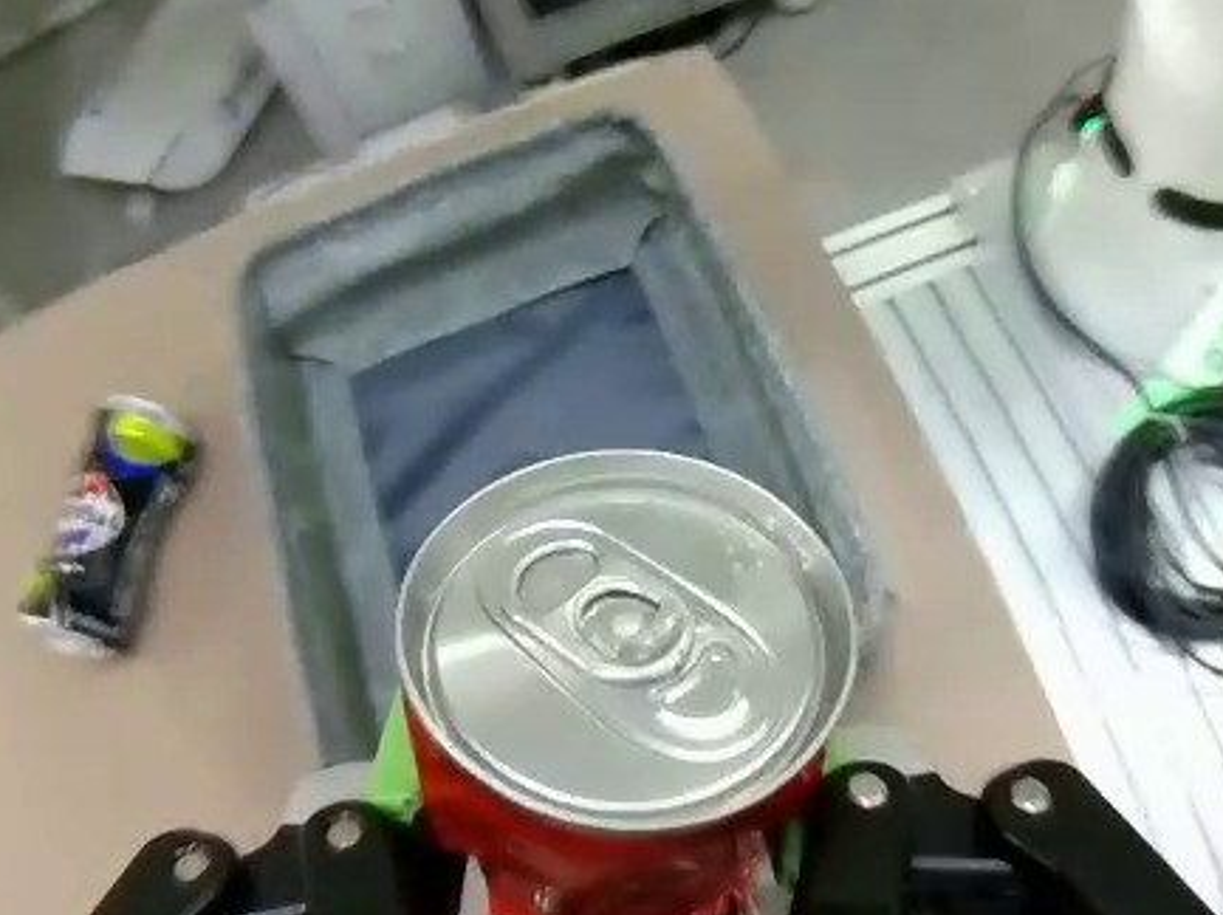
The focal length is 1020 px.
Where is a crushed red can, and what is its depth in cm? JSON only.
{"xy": [631, 642], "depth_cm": 11.2}
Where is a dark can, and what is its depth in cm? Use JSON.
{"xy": [86, 597], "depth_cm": 46.1}
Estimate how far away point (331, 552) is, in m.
0.468
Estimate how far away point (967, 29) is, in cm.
172.4
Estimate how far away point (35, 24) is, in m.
2.310
